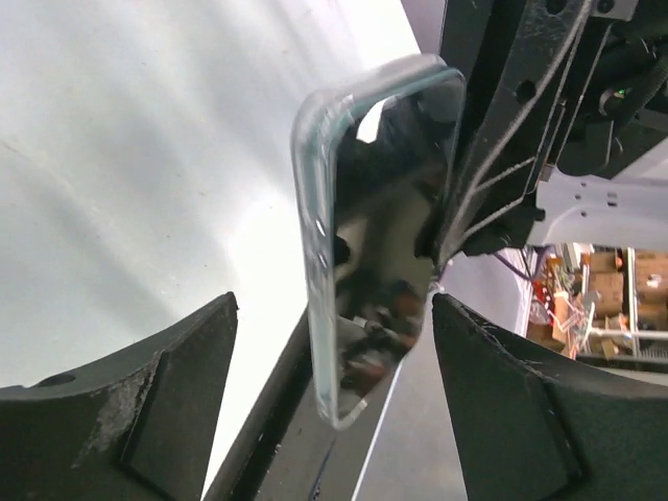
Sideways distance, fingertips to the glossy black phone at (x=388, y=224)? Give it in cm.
Right 2.0 centimeters
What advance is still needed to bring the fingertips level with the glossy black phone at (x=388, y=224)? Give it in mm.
About 20 millimeters
